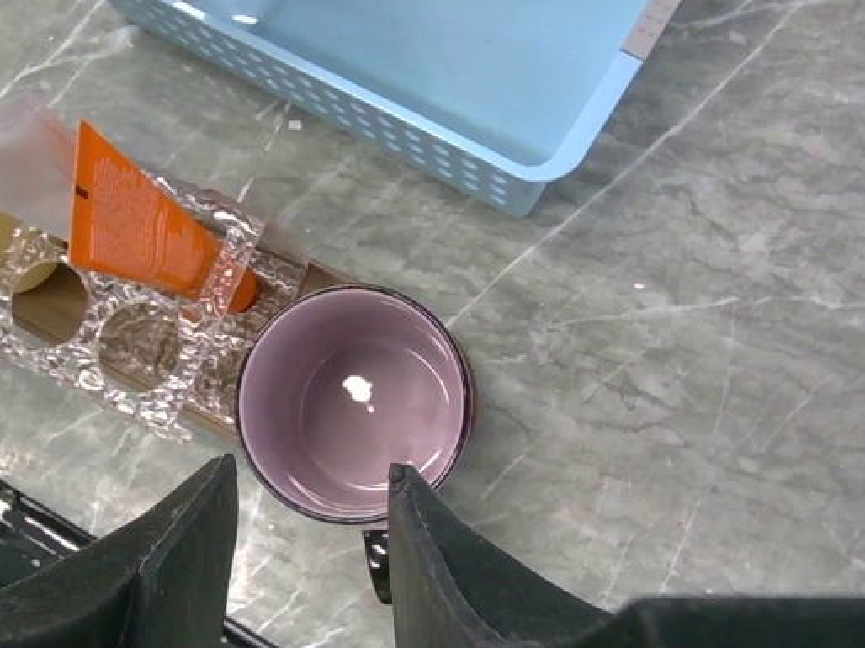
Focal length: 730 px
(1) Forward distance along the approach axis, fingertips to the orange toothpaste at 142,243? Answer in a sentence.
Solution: The orange toothpaste at 142,243 lies ahead of the gripper tips, along the gripper axis, by 121 millimeters.
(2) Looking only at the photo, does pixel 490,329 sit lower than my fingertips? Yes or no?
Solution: No.
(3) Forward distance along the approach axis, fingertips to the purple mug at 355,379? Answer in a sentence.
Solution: The purple mug at 355,379 lies ahead of the gripper tips, along the gripper axis, by 149 millimeters.
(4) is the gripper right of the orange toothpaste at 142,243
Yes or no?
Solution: Yes.
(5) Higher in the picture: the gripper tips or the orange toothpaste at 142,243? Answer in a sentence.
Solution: The orange toothpaste at 142,243 is higher in the picture.
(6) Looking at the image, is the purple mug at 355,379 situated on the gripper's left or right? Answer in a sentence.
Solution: Aligning the TCP with the purple mug at 355,379 requires a shift to the right.
